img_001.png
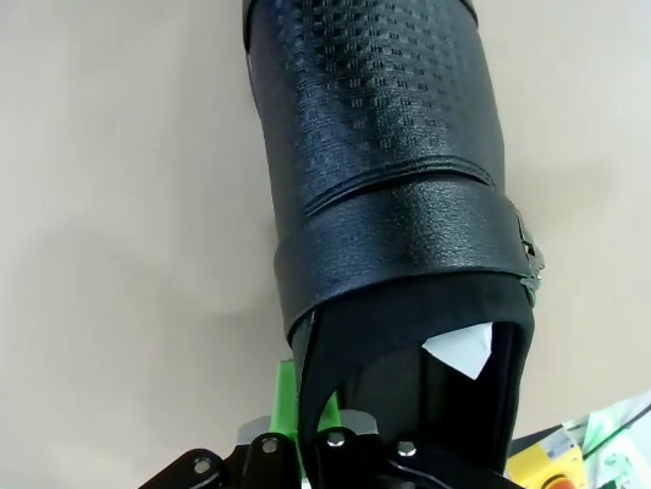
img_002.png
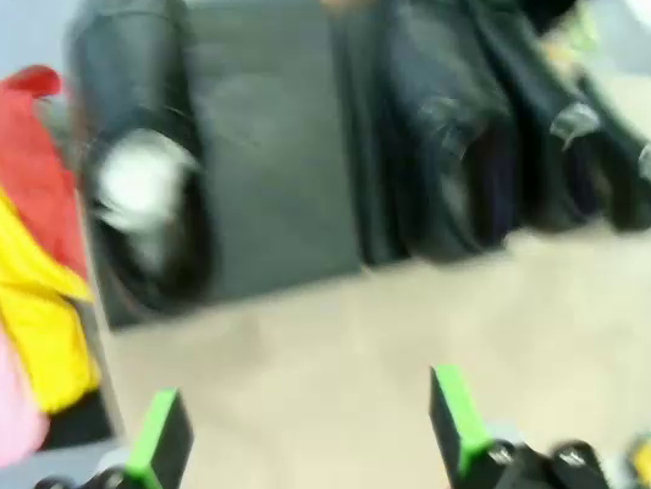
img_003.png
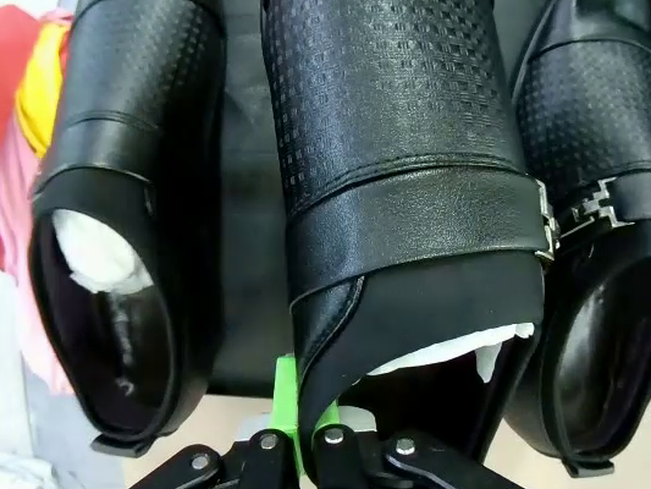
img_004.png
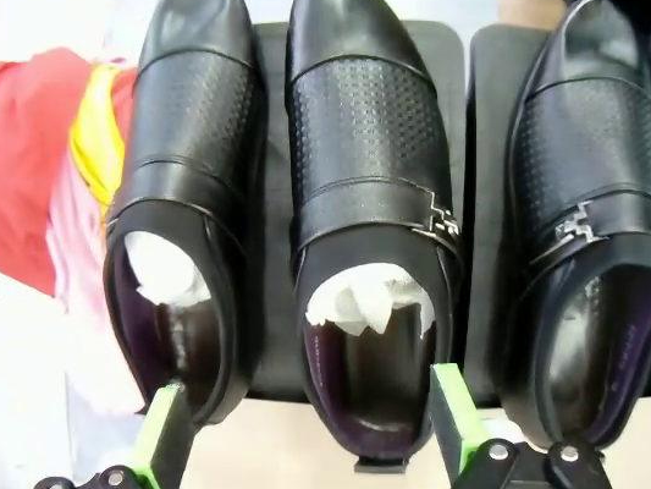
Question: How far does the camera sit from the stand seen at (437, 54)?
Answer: Its depth is about 0.248 m.

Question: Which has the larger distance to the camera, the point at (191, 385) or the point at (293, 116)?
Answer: That's the point at (191, 385).

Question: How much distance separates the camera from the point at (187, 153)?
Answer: Around 0.205 m.

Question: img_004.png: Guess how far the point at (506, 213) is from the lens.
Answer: Close to 0.259 m.

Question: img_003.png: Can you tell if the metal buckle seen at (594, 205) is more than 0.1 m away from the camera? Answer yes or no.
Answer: Yes

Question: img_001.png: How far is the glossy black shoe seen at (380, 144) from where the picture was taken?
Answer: I'd say 0.107 m.

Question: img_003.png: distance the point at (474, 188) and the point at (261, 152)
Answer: Best guess: 0.142 m.

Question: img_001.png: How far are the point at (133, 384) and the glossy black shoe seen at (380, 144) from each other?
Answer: I get 0.173 m.

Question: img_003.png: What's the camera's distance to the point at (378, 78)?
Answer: I'd estimate 0.115 m.

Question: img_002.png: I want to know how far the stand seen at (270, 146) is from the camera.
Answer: The depth is 0.334 m.

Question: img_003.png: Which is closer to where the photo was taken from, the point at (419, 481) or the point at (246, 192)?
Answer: Pretty sure it's the point at (419, 481).

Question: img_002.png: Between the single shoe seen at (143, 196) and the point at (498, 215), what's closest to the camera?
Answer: It's the single shoe seen at (143, 196).

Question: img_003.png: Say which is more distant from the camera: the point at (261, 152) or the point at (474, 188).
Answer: My answer is the point at (261, 152).

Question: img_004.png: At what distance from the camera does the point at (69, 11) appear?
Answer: The depth is 1.517 m.

